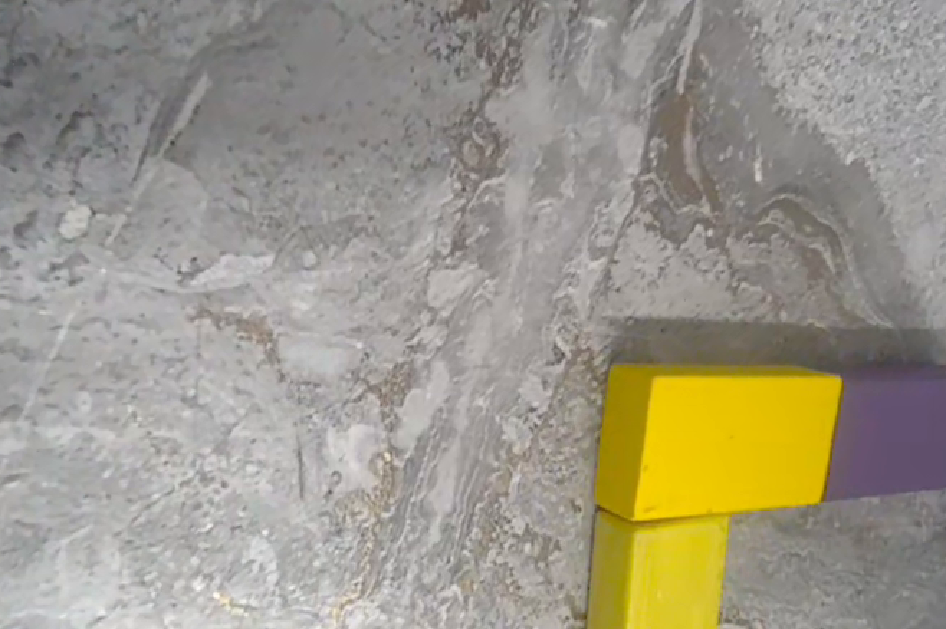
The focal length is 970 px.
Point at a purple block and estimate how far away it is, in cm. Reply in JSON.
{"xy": [913, 414], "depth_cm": 24.3}
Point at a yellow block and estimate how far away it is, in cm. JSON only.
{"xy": [654, 563], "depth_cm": 20.9}
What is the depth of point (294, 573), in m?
0.18
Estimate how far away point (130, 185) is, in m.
0.15
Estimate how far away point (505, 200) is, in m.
0.19
